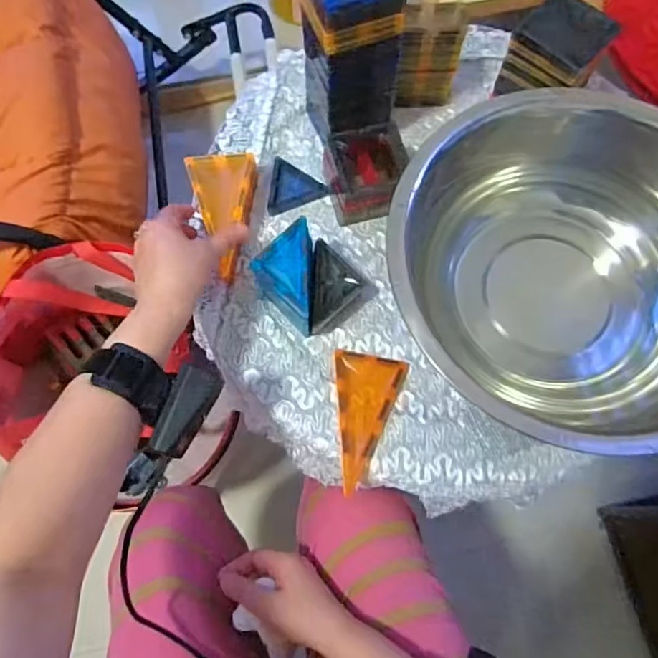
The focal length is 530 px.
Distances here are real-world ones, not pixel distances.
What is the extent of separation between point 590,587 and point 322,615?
80.9 centimetres

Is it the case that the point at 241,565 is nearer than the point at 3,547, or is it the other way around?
the point at 3,547

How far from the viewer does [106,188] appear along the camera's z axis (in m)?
0.84

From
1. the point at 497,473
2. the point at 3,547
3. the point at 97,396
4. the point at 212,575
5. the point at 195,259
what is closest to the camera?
the point at 3,547

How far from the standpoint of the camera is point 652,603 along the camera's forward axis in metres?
0.99

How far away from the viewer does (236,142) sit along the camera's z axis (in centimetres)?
62.8

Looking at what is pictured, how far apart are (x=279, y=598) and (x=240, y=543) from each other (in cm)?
16.9

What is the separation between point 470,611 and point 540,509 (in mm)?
262

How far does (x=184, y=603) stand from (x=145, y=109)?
985mm

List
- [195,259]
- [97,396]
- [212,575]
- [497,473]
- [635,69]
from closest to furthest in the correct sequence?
[97,396] < [195,259] < [497,473] < [212,575] < [635,69]

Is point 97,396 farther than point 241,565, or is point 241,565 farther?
point 241,565

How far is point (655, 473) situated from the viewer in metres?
1.13

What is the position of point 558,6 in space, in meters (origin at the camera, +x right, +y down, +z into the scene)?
(0.228, -0.320, 0.530)

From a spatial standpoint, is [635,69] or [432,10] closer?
[432,10]

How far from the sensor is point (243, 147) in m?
0.63

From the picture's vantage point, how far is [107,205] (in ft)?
2.77

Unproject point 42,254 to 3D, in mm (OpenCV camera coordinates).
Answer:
(-382, -99, 713)

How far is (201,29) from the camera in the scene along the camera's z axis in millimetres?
1204

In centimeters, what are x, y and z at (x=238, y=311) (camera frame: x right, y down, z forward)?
(-9.4, -1.8, 55.5)

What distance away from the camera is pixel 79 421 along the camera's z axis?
367 millimetres

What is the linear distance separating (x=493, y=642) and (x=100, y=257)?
1.05m

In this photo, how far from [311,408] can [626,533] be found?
2.639 feet

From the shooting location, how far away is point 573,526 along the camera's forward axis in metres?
1.07
